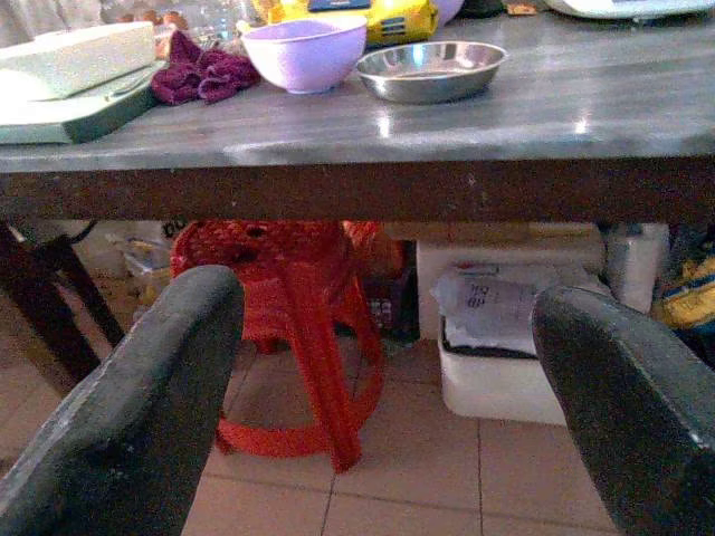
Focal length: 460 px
What's the depth to the spot at pixel (374,313)? about 113.9 centimetres
Estimate the distance from the camera to the spot at pixel (475,213). about 40.3 centimetres
Does the spot at pixel (108,64) sit beyond the 100 centimetres mark from the camera? nope
Can you tell if the spot at pixel (540,114) is more than 60 centimetres away from the camera? nope
Is the spot at pixel (610,184) at a shallower depth than the spot at pixel (527,418)? yep
How far is the spot at pixel (687,143) from me, looking through this camera? about 32.1 centimetres
Compute the norm of the vector from the spot at pixel (540,114) to the spot at pixel (475,213). about 9.7 centimetres
Determine the distance from the spot at pixel (527,418) to the spot at pixel (687,143). about 73.6 centimetres
